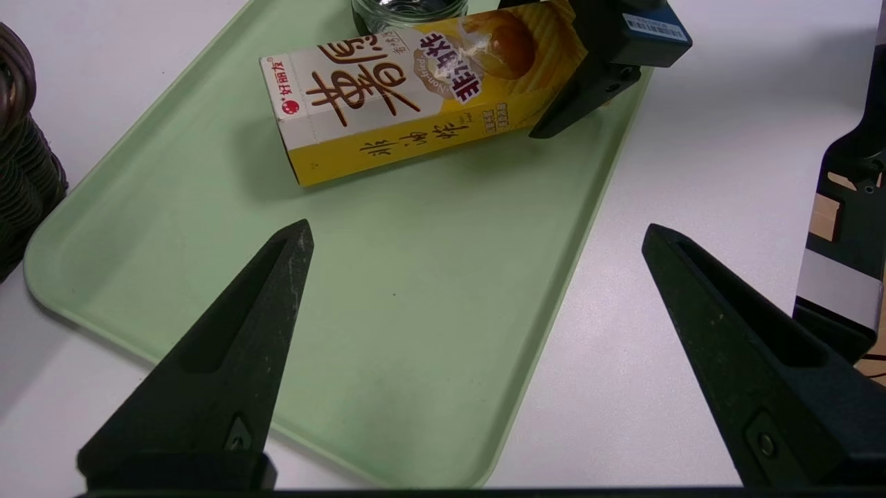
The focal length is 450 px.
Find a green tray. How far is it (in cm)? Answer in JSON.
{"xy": [450, 230], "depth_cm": 27.0}
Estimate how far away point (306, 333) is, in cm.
24.0
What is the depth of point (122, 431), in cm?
6.3
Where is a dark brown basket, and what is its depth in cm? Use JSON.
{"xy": [32, 173], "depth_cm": 21.0}
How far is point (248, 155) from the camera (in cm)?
27.2
